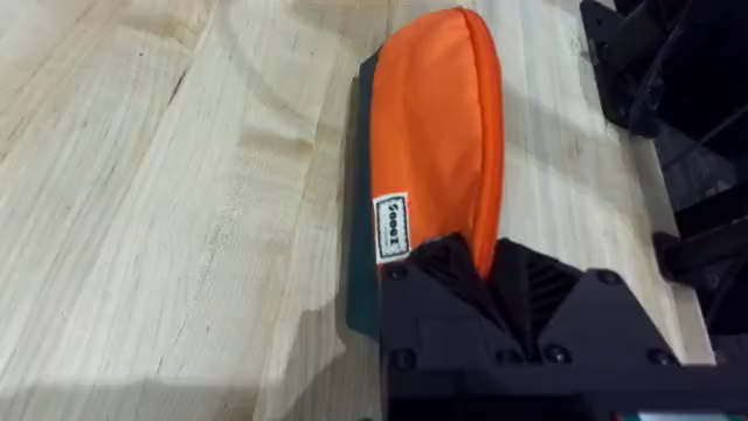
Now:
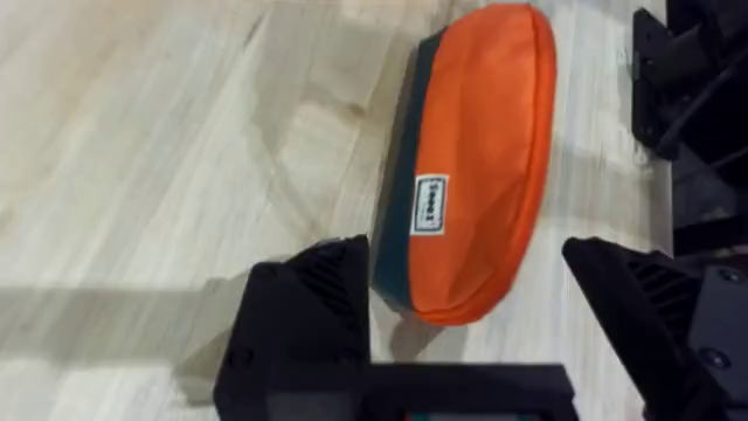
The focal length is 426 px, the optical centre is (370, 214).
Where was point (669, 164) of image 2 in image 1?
[650, 142]
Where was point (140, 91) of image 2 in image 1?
[56, 165]
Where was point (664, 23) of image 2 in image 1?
[613, 8]
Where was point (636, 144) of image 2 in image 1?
[611, 127]
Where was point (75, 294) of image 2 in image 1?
out of view
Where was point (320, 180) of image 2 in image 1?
[271, 223]
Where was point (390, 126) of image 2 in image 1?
[342, 154]
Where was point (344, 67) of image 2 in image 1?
[281, 103]
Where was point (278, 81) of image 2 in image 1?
[211, 129]
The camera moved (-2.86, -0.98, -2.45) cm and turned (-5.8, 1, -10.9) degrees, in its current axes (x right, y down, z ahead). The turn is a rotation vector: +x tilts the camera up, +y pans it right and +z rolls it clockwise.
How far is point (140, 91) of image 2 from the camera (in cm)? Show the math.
Same point in image 1: (56, 165)
Lens distortion: small
With the camera's turn undone = (56, 165) rotated by (5.8, -1, 10.9) degrees = (56, 58)
Disparity in x = 56 - 140 = -84 px
Pixels from centre = 56 - 370 = -314 px
Depth = (focal length × move right - pixels from centre × move ahead) / disparity = (426 × (-2.86) - (-314) × (-2.45)) / (-84) = (-1218.36 - 769.3) / (-84) = -1987.66 / (-84) = 23.7 cm
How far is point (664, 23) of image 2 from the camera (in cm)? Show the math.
Same point in image 1: (613, 8)
Lens distortion: small
With the camera's turn undone = (613, 8) rotated by (5.8, -1, 10.9) degrees = (655, 7)
Disparity in y = 7 - 23 = -16 px
Pixels from centre = 7 - 214 = -207 px
Depth = (focal length × move down - pixels from centre × move ahead) / disparity = (426 × (-0.98) - (-207) × (-2.45)) / (-16) = (-417.48 - 507.15) / (-16) = -924.63 / (-16) = 57.8 cm
